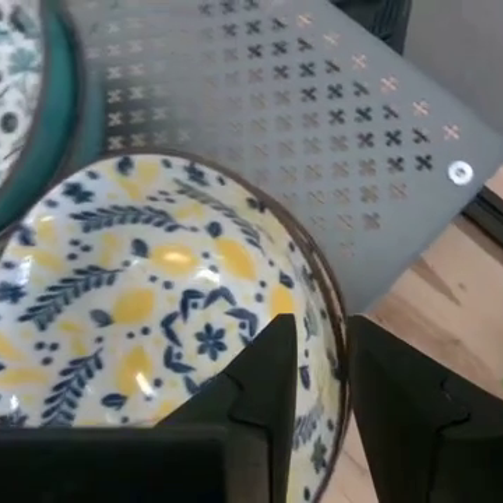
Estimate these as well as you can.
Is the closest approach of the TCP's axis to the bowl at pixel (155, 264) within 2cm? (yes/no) no
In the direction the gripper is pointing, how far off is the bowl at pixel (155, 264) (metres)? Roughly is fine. Close to 0.04m.
